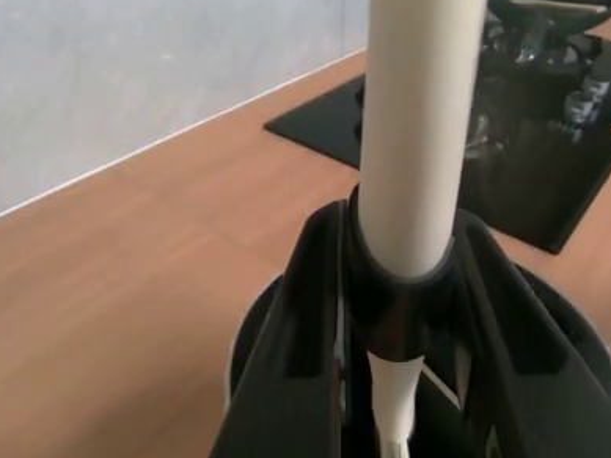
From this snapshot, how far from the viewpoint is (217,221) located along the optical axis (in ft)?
1.72

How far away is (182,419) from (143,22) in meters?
0.42

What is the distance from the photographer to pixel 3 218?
0.55 meters

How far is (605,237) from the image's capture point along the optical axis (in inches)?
18.76

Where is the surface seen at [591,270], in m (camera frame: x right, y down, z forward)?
(0.262, 0.038, 0.441)

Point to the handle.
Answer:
(421, 99)

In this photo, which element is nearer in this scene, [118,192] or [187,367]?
[187,367]

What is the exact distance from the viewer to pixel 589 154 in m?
0.59

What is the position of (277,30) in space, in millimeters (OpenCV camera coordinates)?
(-36, -267, 703)

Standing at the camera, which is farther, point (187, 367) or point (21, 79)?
point (21, 79)

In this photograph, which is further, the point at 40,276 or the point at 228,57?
the point at 228,57

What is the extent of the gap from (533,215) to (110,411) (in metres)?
0.42

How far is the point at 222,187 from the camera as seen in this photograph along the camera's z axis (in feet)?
1.86

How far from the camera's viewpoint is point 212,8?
24.39 inches

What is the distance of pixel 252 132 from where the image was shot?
662 mm

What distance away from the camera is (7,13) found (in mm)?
480

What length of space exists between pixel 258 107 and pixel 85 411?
1.494 feet

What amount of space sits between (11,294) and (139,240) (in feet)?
0.38
